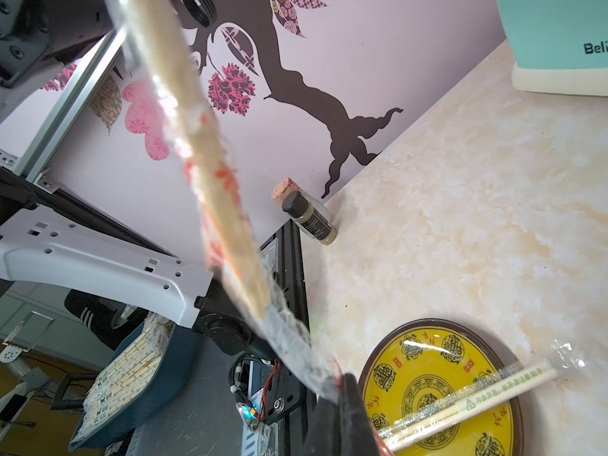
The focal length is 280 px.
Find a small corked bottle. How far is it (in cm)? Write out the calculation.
Location: (296, 205)
Opposite edges: (287, 196), (332, 241)
Span in pixels = √((332 − 287)² + (241 − 196)²) = 64 px
Actual span ≈ 11.2 cm
Depth = focal length × actual span ÷ span in pixels = 280 × 11.2 ÷ 64 = 49.0 cm
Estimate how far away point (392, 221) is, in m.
0.435
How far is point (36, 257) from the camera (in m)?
0.267
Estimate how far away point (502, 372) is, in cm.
21.7
